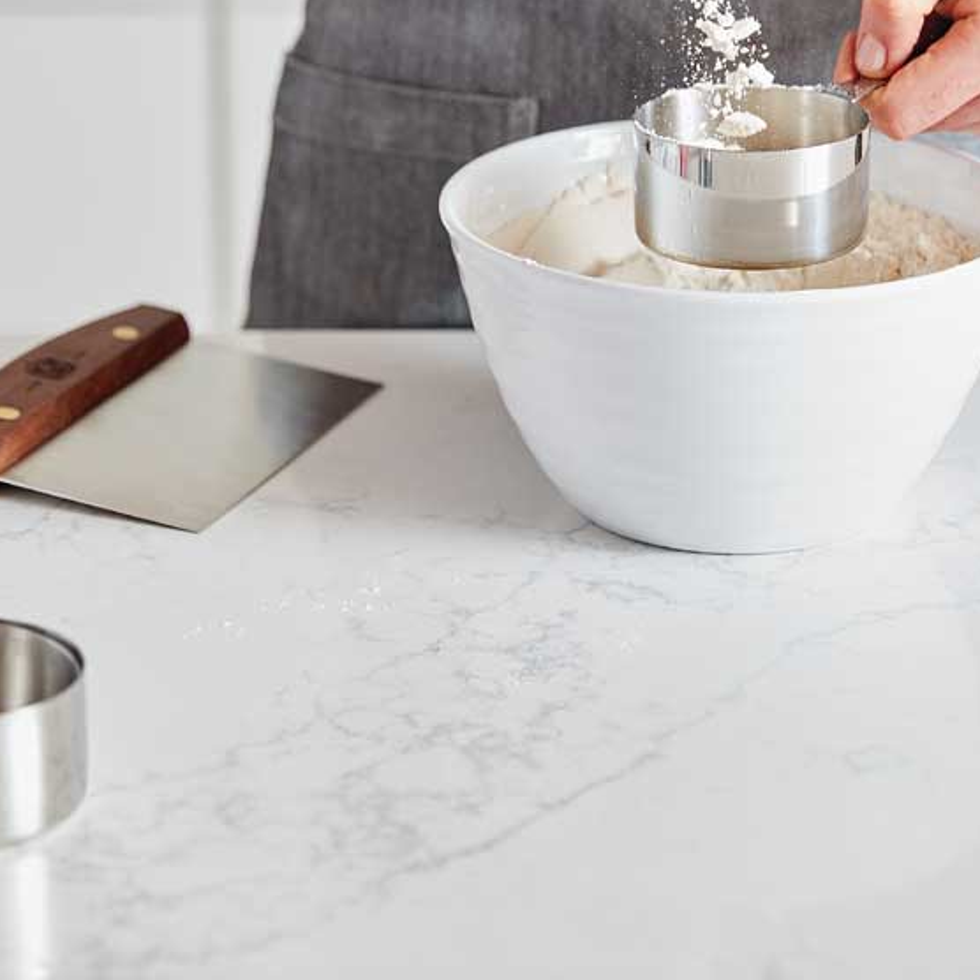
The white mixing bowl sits 1195 mm from the camera.
